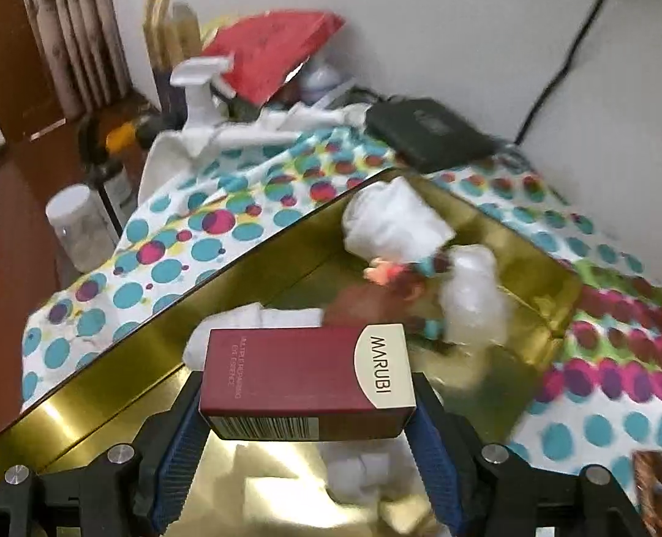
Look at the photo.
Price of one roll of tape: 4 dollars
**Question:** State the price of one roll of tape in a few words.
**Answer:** 4 dollars

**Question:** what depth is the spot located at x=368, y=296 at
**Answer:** The depth is 19.2 cm.

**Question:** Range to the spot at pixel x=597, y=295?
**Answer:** Roughly 25.1 cm.

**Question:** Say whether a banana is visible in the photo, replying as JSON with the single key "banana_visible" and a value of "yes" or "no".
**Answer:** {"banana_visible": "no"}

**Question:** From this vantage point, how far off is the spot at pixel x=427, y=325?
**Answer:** 21.3 cm, roughly.

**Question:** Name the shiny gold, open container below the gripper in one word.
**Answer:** Tray

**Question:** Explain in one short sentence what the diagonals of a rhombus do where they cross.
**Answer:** The diagonals of a rhombus bisect each other at right angles.

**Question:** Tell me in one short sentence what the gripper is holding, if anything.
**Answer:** The gripper is holding a dark red box with a cream label area.

